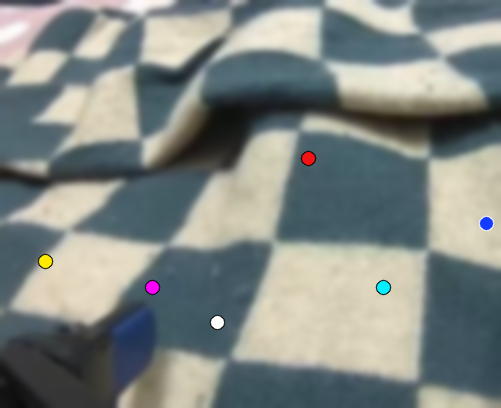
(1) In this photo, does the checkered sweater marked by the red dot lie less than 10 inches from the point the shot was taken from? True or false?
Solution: true
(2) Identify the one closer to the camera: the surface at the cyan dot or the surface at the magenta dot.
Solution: surface at the cyan dot
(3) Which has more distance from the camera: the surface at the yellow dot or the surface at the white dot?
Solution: surface at the yellow dot
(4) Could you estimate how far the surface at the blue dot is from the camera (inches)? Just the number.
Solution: 6.0
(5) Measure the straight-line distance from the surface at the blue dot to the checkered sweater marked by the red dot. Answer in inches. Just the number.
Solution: 2.4
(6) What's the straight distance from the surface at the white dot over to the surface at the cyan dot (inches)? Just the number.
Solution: 1.9
